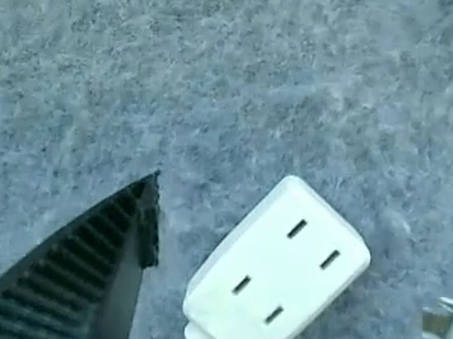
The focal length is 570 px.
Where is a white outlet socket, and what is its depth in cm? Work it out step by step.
Position in the image: (278, 273)
Edge pixels: (223, 240), (308, 323)
Size in pixels = √((308 − 223)² + (323 − 240)²) = 119 px
True size ≈ 3.2 cm
Depth = focal length × true size ÷ size in pixels = 570 × 3.2 ÷ 119 = 15.3 cm
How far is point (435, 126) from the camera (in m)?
0.159
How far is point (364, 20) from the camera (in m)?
0.160
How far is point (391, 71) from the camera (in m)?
0.160
